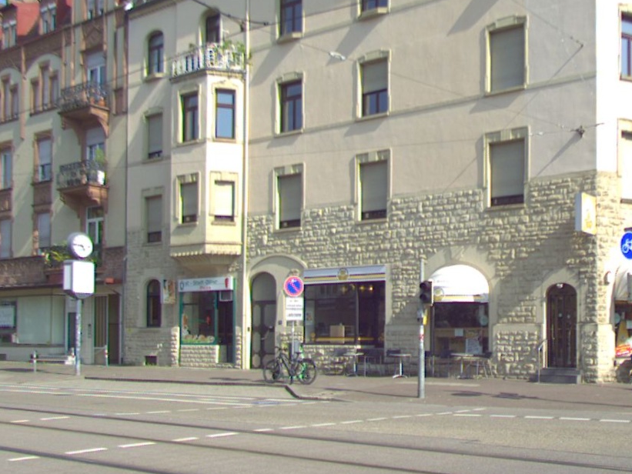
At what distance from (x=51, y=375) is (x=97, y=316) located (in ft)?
15.2

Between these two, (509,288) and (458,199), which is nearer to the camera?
(509,288)

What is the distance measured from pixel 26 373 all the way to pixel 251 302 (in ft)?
34.8

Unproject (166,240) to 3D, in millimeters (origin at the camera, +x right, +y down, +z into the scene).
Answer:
(-6093, 179, 32709)

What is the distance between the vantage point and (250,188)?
29847 millimetres

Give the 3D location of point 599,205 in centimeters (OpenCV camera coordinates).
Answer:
(796, -87, 2106)

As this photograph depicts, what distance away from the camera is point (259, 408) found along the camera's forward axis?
17.5 m

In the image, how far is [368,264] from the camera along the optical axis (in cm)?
2593

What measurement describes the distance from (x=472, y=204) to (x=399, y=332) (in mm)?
4674

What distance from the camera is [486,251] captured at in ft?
75.8

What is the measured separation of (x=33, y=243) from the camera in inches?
1543

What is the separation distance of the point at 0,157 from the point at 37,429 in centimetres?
3267

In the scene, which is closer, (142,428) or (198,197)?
(142,428)

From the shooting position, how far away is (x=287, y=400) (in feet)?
65.7

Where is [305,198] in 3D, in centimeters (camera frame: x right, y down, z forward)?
(-34, -130, 2807)

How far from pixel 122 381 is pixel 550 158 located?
16159 mm

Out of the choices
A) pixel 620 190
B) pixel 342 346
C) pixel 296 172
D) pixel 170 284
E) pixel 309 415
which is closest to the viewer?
pixel 309 415

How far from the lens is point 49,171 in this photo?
3871 centimetres

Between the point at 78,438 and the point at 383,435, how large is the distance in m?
4.40

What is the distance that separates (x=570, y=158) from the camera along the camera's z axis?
21.7 metres

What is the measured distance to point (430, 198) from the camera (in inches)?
972

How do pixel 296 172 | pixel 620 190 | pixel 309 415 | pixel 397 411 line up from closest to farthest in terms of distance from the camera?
pixel 309 415, pixel 397 411, pixel 620 190, pixel 296 172

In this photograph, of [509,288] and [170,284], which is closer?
[509,288]
